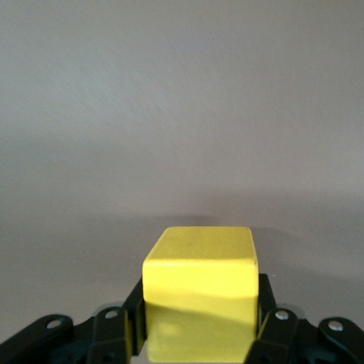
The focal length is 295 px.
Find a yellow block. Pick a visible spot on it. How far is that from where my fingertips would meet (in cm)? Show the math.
Where the fingertips would meet: at (206, 290), depth: about 16.4 cm
Yellow block: at (201, 280), depth: about 12.6 cm
Forward = object depth - fingertip depth = 12.6 - 16.4 = -3.8 cm
Right of the fingertips: about 0.0 cm
Down from the fingertips: about -1.8 cm
Distance = sqrt(forward^2 + right^2 + down^2) = sqrt((-3.8)^2 + 0.0^2 + (-1.8)^2) = 4.2 cm
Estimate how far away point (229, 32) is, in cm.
18.9
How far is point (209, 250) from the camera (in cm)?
13.9
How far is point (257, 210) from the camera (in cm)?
20.2
